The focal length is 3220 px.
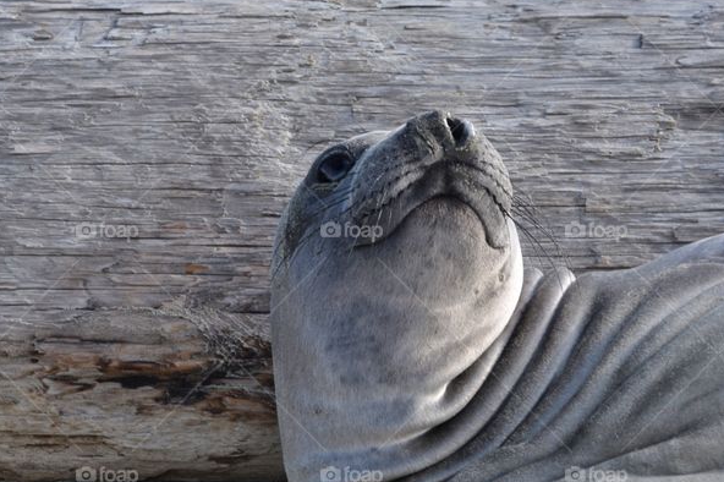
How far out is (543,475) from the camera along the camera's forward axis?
8.04 m

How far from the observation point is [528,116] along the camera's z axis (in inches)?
408

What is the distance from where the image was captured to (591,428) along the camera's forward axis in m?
8.22

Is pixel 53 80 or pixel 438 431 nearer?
pixel 438 431

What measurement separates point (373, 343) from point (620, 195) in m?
2.11

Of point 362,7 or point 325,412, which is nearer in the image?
point 325,412

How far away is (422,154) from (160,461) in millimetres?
2325

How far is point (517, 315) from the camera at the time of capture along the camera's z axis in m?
8.82

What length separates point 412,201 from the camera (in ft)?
26.5

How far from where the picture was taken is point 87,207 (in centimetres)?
996

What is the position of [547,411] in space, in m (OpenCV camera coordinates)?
(0.48, 0.45, 8.39)

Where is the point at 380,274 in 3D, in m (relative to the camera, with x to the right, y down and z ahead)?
(0.05, 0.09, 8.16)

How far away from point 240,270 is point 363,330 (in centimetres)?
172

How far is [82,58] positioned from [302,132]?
0.79m

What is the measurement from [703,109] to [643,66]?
0.30m

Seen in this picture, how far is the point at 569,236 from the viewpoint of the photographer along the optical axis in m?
10.0

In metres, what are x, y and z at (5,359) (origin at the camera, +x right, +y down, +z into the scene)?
(-1.07, 0.35, 9.65)

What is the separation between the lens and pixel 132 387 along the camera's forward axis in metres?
9.79

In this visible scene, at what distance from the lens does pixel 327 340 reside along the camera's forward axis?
27.2 ft

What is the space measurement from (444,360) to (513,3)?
2.82m

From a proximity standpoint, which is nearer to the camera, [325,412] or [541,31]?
[325,412]
